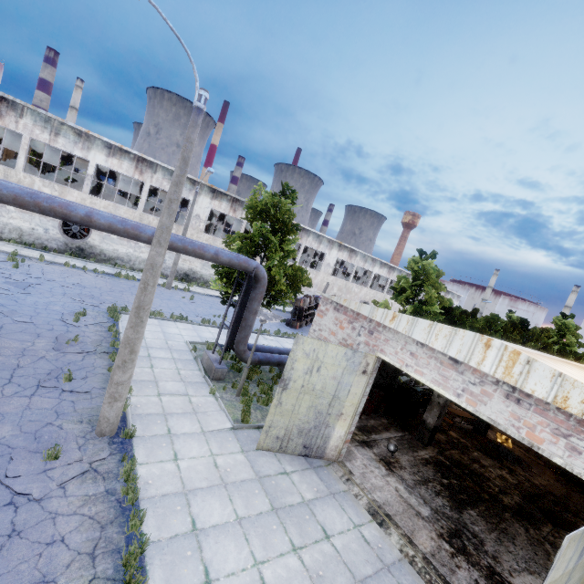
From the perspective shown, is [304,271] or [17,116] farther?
[17,116]

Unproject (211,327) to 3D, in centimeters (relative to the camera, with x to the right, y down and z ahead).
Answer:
(-529, 230, 1912)

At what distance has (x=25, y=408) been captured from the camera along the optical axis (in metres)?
7.68

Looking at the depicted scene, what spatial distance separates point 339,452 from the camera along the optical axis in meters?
9.66

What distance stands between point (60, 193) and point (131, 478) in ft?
82.9

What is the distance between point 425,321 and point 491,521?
7337 millimetres

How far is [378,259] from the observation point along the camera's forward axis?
43.3 metres

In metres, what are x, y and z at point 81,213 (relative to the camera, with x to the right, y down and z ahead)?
(-6.24, -2.31, 8.66)

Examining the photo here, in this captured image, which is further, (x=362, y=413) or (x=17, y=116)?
(x=17, y=116)

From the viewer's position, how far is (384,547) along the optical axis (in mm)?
7285

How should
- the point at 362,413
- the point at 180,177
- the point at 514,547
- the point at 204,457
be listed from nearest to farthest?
the point at 180,177 < the point at 204,457 < the point at 514,547 < the point at 362,413

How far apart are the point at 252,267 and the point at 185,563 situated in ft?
29.3

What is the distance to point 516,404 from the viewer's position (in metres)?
6.30

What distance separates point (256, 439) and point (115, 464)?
4131 mm

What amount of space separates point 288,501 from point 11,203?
1086cm

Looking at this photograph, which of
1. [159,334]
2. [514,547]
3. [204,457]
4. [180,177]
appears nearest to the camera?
[180,177]

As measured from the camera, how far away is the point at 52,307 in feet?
46.2

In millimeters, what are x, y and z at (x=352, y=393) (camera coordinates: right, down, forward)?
(1942, 3256, 9344)

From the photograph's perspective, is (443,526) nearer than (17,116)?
Yes

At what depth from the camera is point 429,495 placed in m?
9.66

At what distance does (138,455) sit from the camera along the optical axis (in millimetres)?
7438

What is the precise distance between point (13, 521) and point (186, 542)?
306 centimetres

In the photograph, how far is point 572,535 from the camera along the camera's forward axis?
11.8 feet
